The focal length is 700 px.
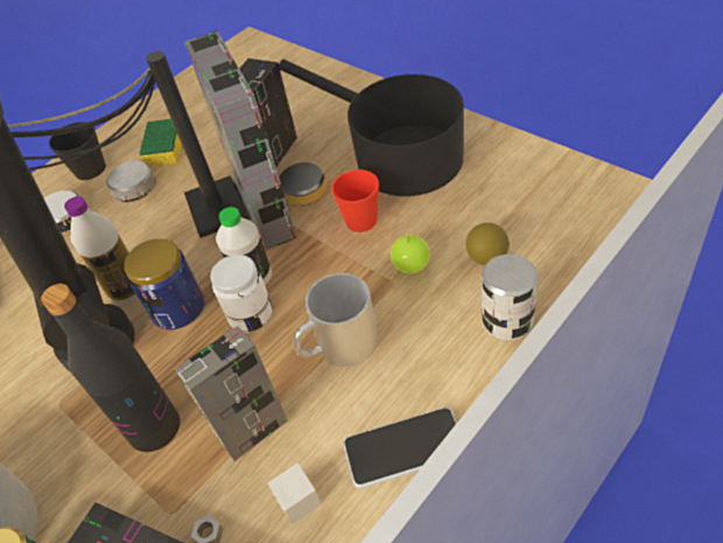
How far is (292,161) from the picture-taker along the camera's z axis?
52.16 inches

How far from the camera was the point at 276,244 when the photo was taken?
46.54 inches

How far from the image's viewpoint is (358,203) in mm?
1116

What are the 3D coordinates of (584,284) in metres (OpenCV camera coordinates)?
(0.235, 0.013, 0.738)

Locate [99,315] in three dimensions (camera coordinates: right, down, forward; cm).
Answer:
(-37.1, 6.3, 99.5)

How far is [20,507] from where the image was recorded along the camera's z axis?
2.902 ft

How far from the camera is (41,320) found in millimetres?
979

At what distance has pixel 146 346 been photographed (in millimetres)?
1084

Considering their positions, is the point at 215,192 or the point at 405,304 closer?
the point at 405,304

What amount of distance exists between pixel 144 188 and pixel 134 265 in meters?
0.319

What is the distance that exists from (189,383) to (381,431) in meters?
0.270

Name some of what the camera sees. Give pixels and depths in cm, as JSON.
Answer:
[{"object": "can", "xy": [509, 297], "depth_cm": 92.4}, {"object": "bottle", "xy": [100, 250], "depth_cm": 105.0}, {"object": "box", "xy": [241, 137], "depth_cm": 100.9}]

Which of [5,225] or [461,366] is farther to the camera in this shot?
[461,366]

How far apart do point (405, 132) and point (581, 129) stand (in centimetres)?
127.3

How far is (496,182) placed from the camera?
1215 millimetres

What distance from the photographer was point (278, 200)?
1.117 m

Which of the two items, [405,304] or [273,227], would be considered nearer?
[405,304]

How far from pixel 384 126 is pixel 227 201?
328 mm
